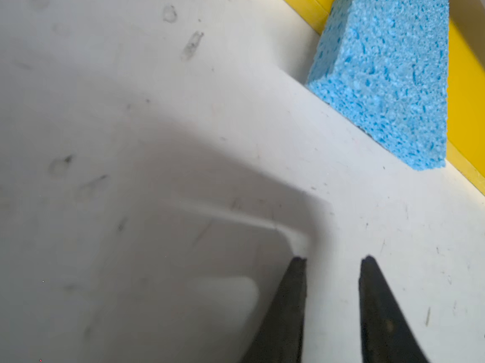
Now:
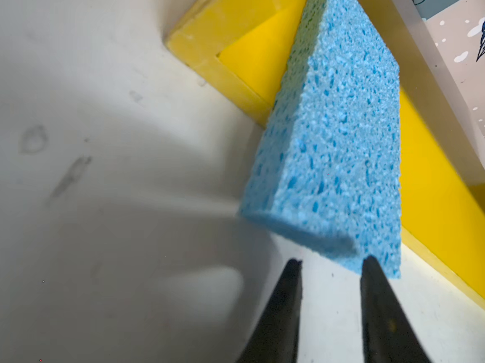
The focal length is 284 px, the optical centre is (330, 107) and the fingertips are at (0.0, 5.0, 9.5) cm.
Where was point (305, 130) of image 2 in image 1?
[358, 22]
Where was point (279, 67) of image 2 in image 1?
out of view
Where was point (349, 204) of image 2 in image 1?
[397, 92]
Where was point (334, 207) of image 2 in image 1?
[383, 89]
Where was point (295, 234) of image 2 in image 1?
[350, 99]
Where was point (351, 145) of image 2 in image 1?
[399, 47]
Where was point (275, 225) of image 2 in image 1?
[334, 87]
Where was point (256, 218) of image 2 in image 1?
[319, 84]
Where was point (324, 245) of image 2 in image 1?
[375, 118]
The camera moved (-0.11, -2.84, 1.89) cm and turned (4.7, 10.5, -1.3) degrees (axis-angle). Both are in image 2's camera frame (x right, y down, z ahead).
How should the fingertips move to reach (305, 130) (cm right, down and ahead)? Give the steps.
In image 1: (358, 22)
Lens distortion: small, but non-square pixels can throw off triangulation
Depth by eye ≈ 9.3 cm
Right of the camera = (x - centre x) × depth / focal length = (305 - 330) × 9.3 / 284 = -0.8 cm
Down from the camera = (y - centre y) × depth / focal length = (130 - 107) × 9.3 / 284 = 0.8 cm
Offset = (right, down, depth) - fingertips = (-0.8, 0.8, 9.3) - (0.0, 5.0, 9.5) = (-0.8, -4.2, -0.2) cm
Between the fingers? no
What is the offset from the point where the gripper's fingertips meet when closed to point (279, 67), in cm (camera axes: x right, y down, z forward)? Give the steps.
In image 1: out of view, so can't triangulate
Depth by eye ≈ 11.5 cm
Right of the camera = (x - centre x) × depth / focal length = (279 - 330) × 11.5 / 284 = -2.1 cm
Down from the camera = (y - centre y) × depth / focal length = (67 - 107) × 11.5 / 284 = -1.6 cm
Offset = (right, down, depth) - fingertips = (-2.1, -1.6, 11.5) - (0.0, 5.0, 9.5) = (-2.1, -6.6, 2.0) cm
Between the fingers? no
